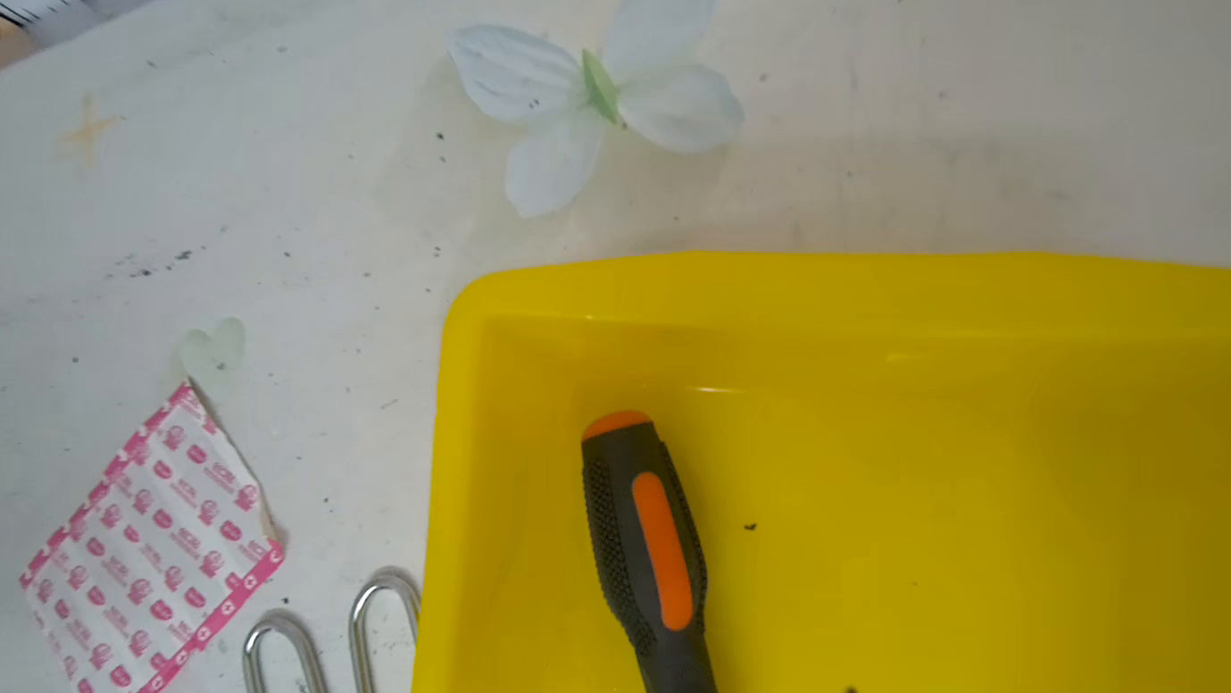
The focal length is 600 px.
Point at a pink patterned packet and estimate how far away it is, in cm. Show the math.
Location: (164, 550)
Edge pixels: (56, 659), (243, 463)
Size in the image = √((243 - 56)² + (659 - 463)²) = 271 px
Real size ≈ 11.5 cm
Depth = focal length × real size / size in the image = 600 × 11.5 / 271 = 25.5 cm
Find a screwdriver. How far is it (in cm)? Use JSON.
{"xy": [646, 546], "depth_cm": 16.4}
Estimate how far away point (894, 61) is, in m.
0.195
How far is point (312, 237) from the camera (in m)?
0.246
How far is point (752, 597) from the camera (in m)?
0.184
